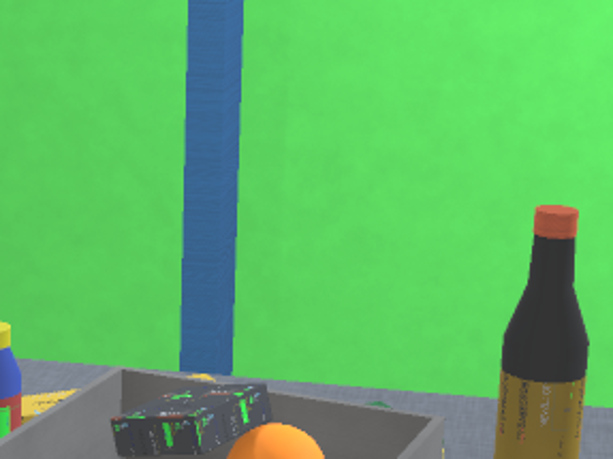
- How far does the camera sit from the box at pixel (191, 419)?
- 1.15 m
- How far does the camera sit from the point at (423, 451)?
- 1.19 m
- How far does the camera sit from the point at (398, 451)?
- 1.24 m
- How far does the camera sit from the point at (270, 457)?
- 1.16 m
- How far does the camera sit from the point at (86, 368)?
- 1.55 m
- How far does the camera sit from the point at (394, 393)?
- 1.51 m
- Now find how far the point at (86, 368) is from the box at pixel (191, 419).
- 0.42 m
